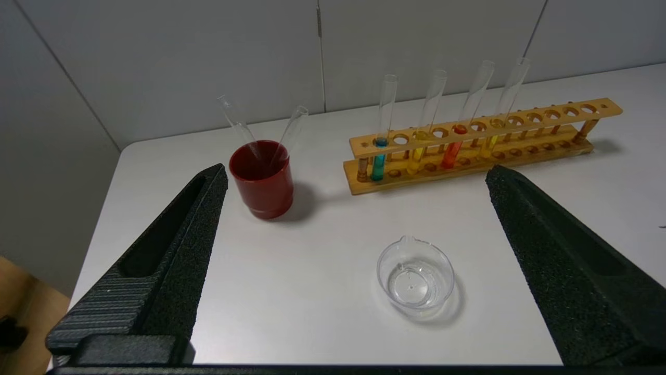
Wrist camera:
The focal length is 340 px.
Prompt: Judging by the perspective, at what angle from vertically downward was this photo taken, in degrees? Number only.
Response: 40

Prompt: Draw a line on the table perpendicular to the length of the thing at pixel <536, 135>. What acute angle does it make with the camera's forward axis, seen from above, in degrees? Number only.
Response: 11

